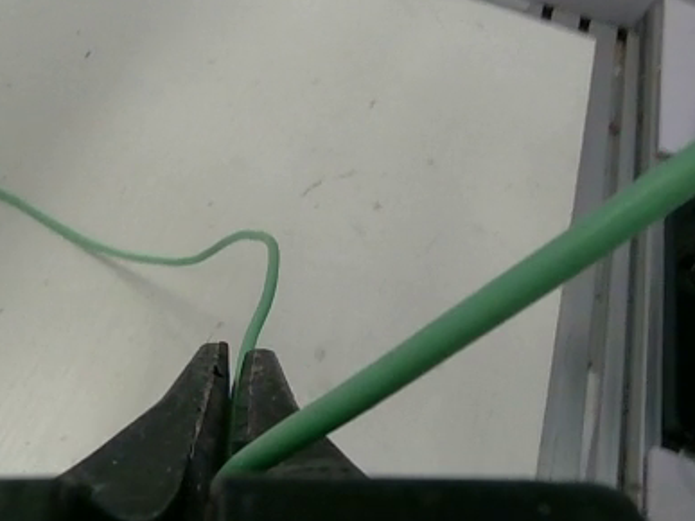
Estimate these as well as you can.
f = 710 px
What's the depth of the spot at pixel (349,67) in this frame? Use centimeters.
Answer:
45.5
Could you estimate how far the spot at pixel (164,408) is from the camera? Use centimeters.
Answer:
10.4
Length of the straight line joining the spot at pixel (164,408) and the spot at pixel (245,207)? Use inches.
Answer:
10.6
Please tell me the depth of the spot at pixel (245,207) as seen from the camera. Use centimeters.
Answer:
36.8
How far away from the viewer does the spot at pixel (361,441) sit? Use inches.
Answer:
12.0
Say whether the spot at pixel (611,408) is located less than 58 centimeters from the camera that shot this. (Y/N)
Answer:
Y
